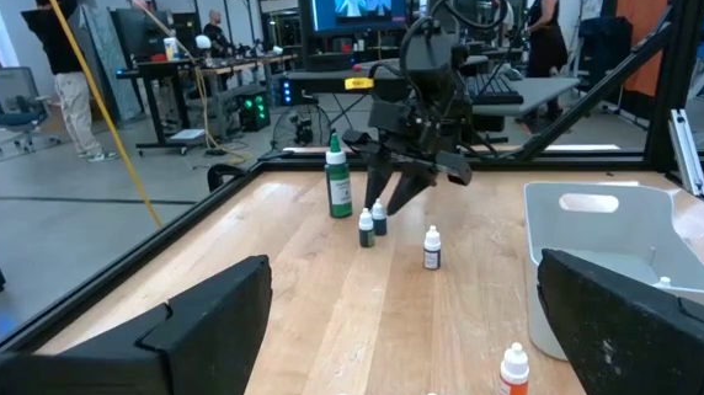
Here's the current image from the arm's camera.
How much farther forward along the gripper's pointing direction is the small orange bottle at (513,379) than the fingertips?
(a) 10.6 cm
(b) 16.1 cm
(a) 10.6 cm
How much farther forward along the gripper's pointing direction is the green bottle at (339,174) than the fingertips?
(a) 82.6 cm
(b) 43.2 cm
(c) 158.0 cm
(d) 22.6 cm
(b) 43.2 cm
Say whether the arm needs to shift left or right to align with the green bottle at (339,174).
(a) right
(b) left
(b) left
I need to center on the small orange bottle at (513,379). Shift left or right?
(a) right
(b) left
(a) right
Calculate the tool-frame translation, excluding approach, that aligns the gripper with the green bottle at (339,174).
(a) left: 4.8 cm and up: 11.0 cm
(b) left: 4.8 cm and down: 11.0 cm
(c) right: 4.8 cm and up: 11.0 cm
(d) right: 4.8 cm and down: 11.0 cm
(b) left: 4.8 cm and down: 11.0 cm
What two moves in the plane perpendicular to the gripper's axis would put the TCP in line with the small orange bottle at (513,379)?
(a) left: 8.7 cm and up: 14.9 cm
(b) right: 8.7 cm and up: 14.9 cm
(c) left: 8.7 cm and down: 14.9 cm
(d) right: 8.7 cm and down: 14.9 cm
(d) right: 8.7 cm and down: 14.9 cm
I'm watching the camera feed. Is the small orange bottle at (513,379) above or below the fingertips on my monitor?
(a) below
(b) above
(a) below
